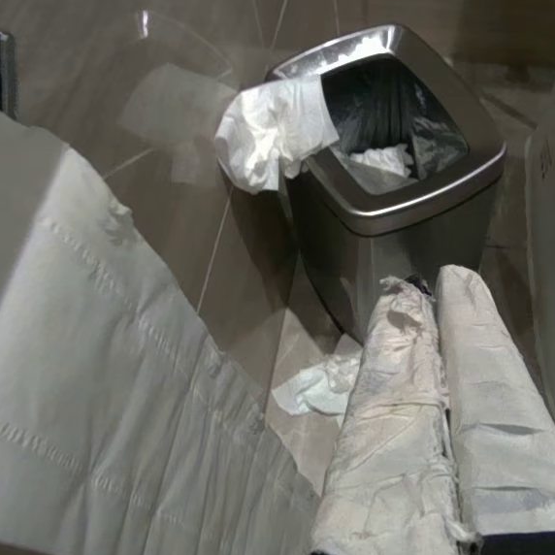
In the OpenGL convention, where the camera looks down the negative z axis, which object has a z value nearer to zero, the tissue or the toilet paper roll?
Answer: The toilet paper roll.
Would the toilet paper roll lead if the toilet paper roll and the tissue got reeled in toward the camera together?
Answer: Yes.
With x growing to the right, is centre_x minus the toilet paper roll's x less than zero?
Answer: No.
